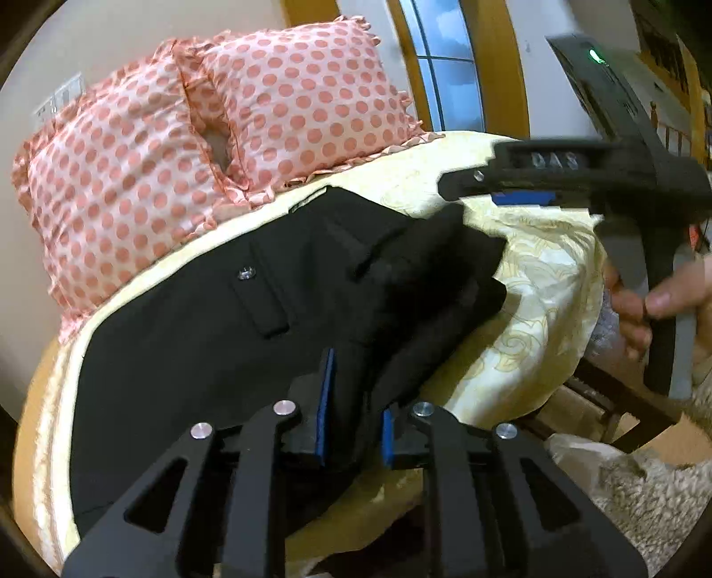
### how far away is the yellow bed cover located at [539, 285] from the camera in this shot
15.0 cm

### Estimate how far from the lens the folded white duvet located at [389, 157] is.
not in this picture

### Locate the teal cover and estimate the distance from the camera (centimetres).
teal cover not found

